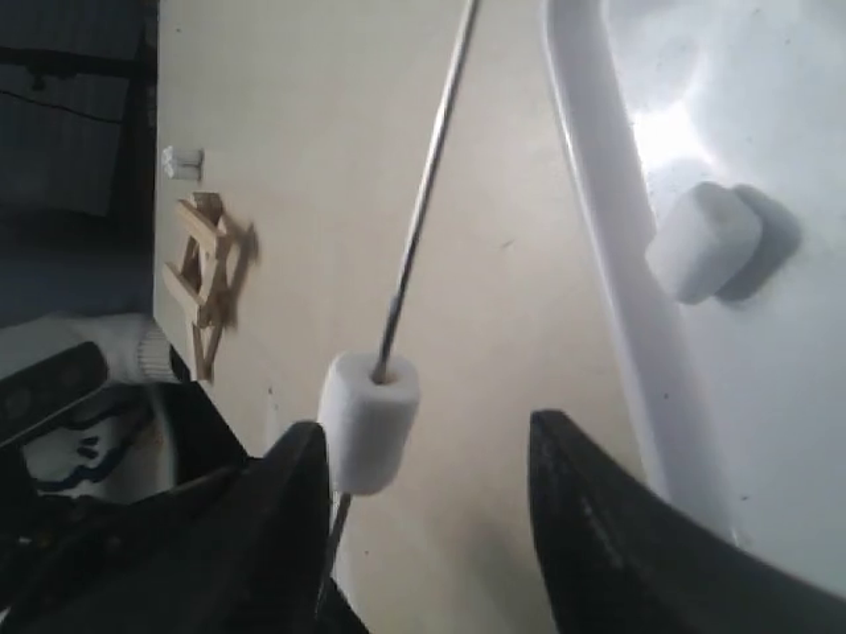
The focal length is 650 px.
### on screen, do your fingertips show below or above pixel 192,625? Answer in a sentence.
In the shot, the fingertips are above pixel 192,625.

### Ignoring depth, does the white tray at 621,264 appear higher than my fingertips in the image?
Yes.

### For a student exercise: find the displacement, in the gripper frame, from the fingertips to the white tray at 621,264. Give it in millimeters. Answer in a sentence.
The arm brings its fingertips to the white tray at 621,264 by translating the gripper 59 millimeters to the right, 12 millimeters up and 85 millimeters forward.

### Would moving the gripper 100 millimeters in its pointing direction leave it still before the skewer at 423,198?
yes

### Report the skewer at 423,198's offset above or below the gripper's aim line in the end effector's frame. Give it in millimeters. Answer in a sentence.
In the wrist camera image, the vertical offset of the skewer at 423,198 from the gripper's pointing line is 11 millimeters up.

